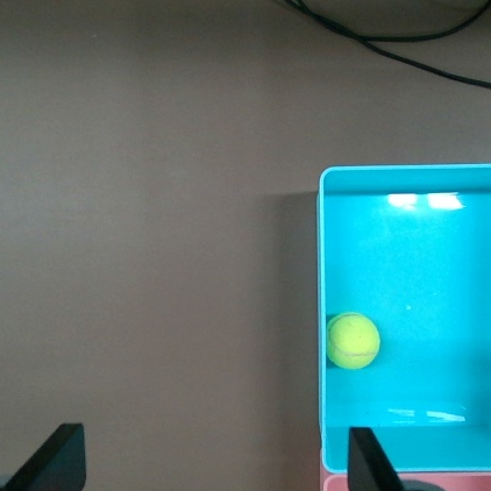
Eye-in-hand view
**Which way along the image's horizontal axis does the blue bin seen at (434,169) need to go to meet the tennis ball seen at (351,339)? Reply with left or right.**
Left.

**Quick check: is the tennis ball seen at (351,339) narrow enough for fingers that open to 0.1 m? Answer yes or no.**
Yes.

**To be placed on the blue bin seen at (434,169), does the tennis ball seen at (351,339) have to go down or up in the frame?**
Up.

